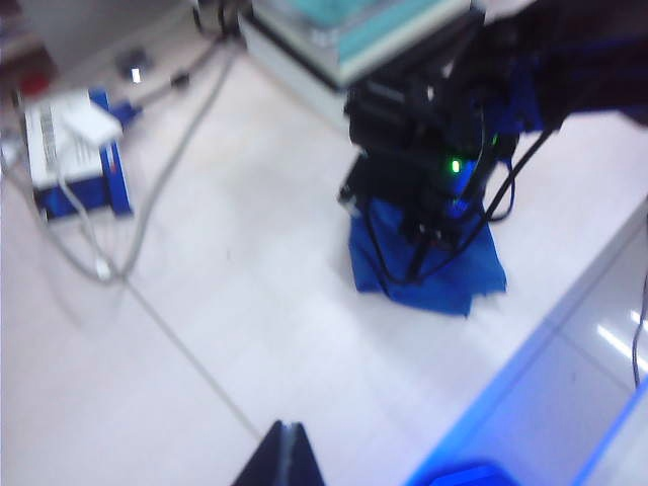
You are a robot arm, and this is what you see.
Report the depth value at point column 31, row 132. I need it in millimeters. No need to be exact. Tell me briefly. Approximately 556 mm.
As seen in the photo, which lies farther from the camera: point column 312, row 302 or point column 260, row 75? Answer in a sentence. Point column 260, row 75 is farther.
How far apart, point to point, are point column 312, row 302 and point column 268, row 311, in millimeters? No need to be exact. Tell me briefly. Around 48 mm, point to point.
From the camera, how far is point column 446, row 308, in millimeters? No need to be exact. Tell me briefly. Looks like 495 mm.
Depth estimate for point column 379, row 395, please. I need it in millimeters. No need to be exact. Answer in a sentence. Point column 379, row 395 sits about 456 mm away.
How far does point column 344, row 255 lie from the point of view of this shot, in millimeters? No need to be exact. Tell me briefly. 527 mm from the camera.
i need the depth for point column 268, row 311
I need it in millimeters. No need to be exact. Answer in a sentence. I'd estimate 491 mm.
